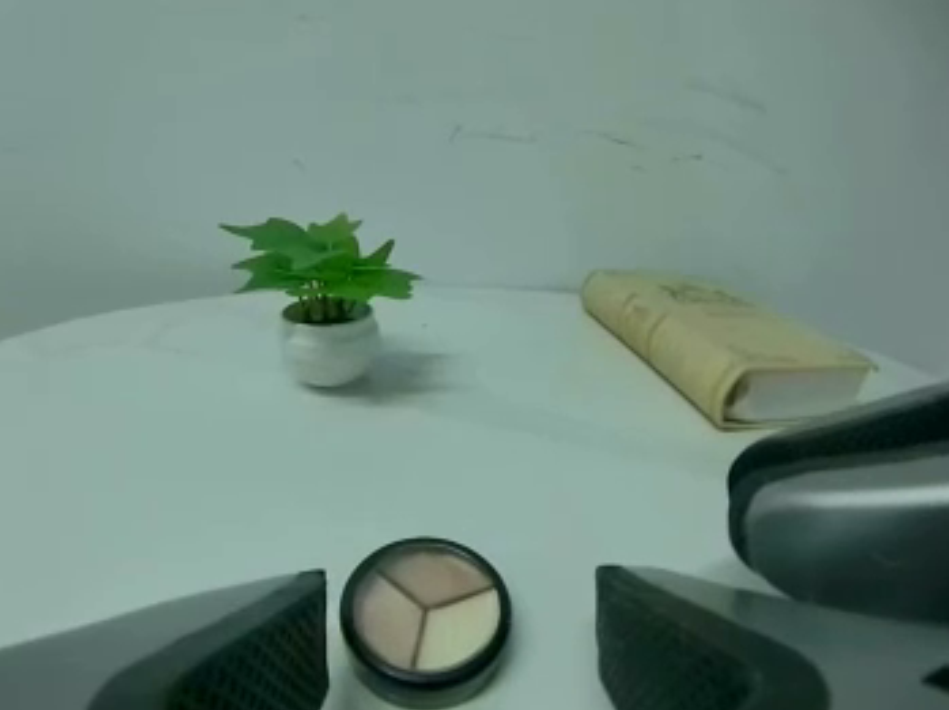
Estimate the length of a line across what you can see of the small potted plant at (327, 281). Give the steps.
Physical span ≈ 9.2 cm
Endpoints: (290, 221), (373, 355)
Span in the image = √((373 - 290)² + (355 - 221)²) = 158 px
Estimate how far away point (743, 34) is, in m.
0.359
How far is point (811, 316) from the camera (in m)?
0.552
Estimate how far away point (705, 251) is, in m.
0.481
